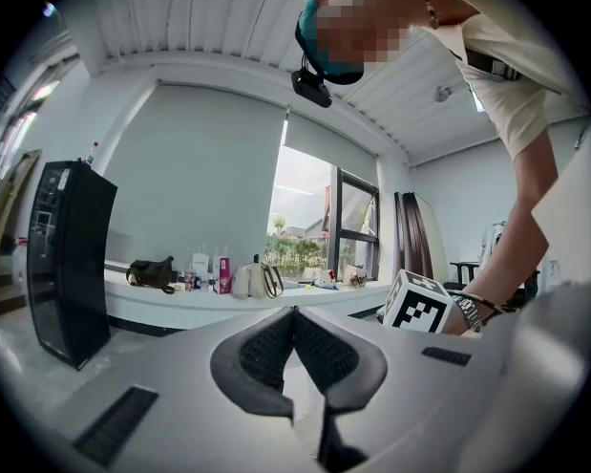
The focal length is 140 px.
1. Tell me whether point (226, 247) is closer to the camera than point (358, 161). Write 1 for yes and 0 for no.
1
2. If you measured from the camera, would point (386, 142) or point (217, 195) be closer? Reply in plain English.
Checking point (386, 142) against point (217, 195), the one with less depth is point (217, 195).
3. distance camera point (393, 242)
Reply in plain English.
The camera depth at point (393, 242) is 2.03 meters.
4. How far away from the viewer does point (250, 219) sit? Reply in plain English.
Looking through the camera, point (250, 219) is about 1.34 meters away.
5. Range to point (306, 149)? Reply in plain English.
The distance from the camera to point (306, 149) comes out to 1.66 meters.
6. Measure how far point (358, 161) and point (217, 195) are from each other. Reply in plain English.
Between point (358, 161) and point (217, 195), the distance is 2.12 meters.
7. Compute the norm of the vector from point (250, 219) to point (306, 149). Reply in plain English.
Point (306, 149) lies at a distance from point (250, 219) of about 1.14 meters.
